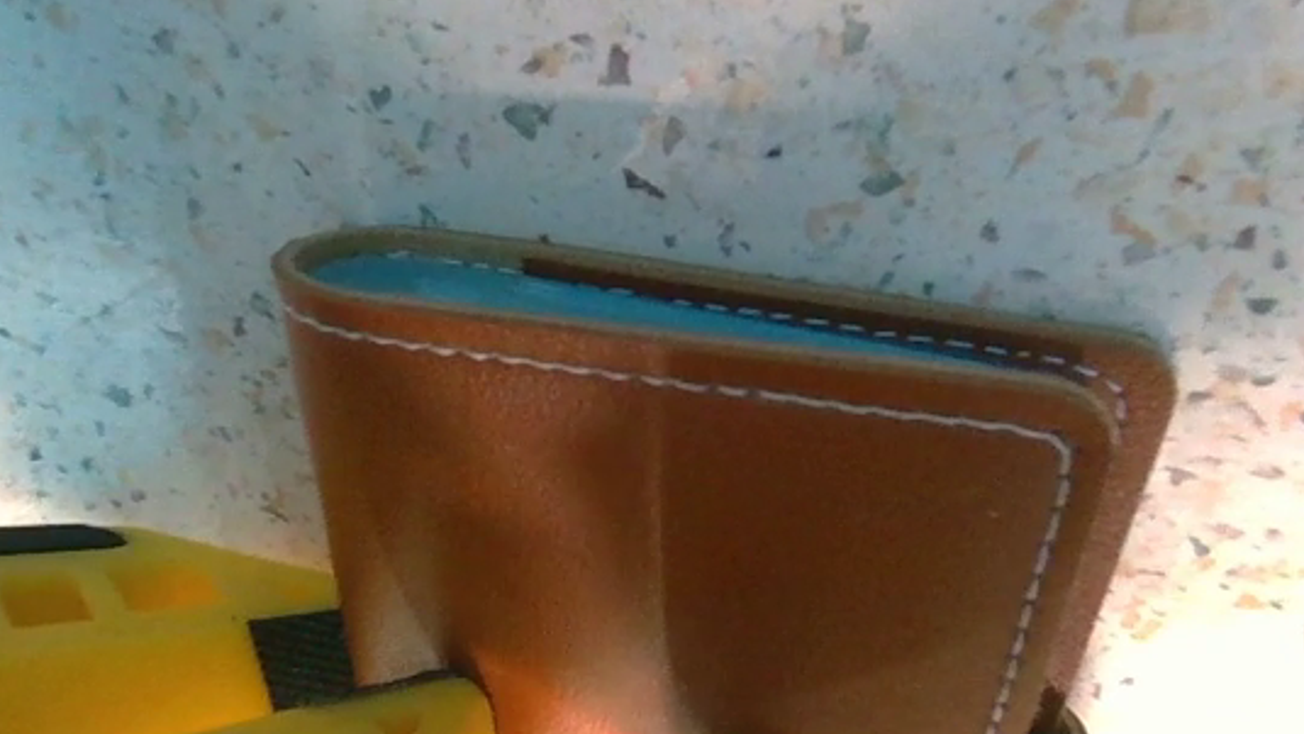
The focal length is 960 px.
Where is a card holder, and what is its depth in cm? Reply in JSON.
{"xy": [778, 532], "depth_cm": 7.9}
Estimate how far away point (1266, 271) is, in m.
0.07
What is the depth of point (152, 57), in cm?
9.4
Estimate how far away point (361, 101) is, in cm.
9.0
